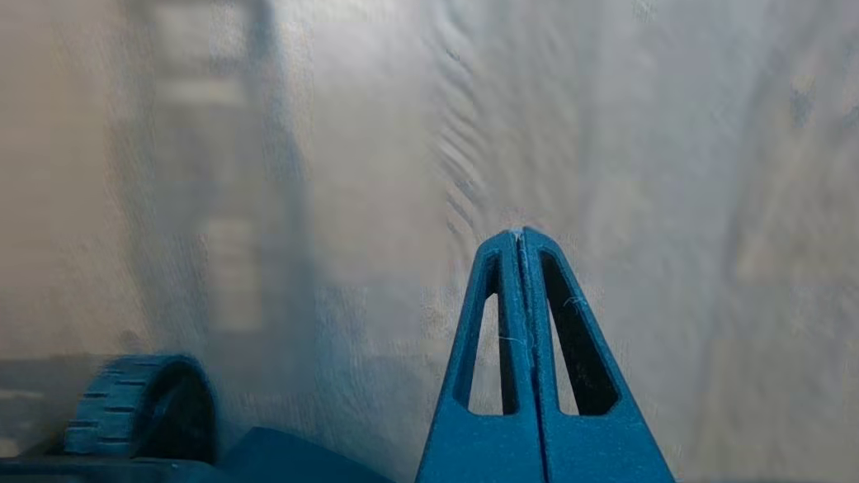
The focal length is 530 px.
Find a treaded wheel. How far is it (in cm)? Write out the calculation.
Location: (144, 416)
Opposite edges: (80, 402), (214, 409)
Size in pixels = √((214 − 80)² + (409 − 402)²) = 134 px
Physical size ≈ 11.9 cm
Distance from the camera = focal length × physical size / size in pixels = 530 × 11.9 / 134 = 47.1 cm
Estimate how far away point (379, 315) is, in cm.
51.8
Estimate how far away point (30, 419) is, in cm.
59.3
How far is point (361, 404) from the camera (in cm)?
56.2
